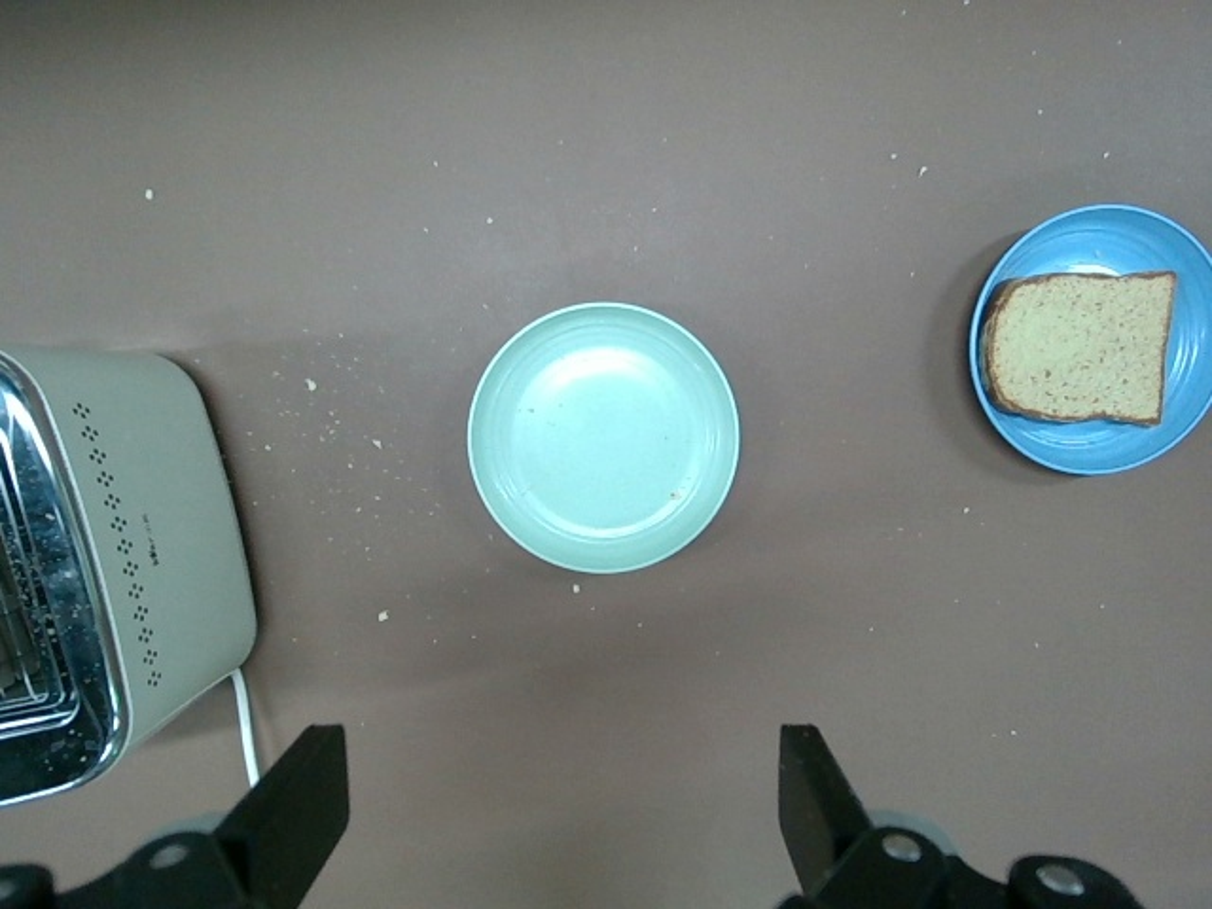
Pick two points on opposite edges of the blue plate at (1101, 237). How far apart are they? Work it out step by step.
True size ≈ 19.9 cm
Opposite edges: (1090, 207), (1090, 474)
Size in the image = 474 - 207 = 267 px
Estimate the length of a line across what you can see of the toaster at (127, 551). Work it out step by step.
True size ≈ 24.6 cm
Opposite edges: (127, 353), (127, 748)
Size in the image = 748 - 353 = 395 px
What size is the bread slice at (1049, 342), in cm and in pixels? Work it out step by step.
True size ≈ 13.9 cm
Opposite edges: (981, 340), (1165, 348)
Size in the image = √((1165 - 981)² + (348 - 340)²) = 184 px
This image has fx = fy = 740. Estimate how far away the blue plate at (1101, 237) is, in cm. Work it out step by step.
Depth = focal length · true size / size in the image = 740 · 19.9 / 267 = 55.2 cm
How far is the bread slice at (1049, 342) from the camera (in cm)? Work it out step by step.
Depth = focal length · true size / size in the image = 740 · 13.9 / 184 = 55.9 cm
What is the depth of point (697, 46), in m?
0.532
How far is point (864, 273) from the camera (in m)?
0.554
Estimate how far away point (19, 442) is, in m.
0.370
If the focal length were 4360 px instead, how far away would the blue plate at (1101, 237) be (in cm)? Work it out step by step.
Depth = focal length · true size / size in the image = 4360 · 19.9 / 267 = 325.0 cm
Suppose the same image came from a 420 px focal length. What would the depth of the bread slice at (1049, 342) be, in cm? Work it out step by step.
Depth = focal length · true size / size in the image = 420 · 13.9 / 184 = 31.7 cm
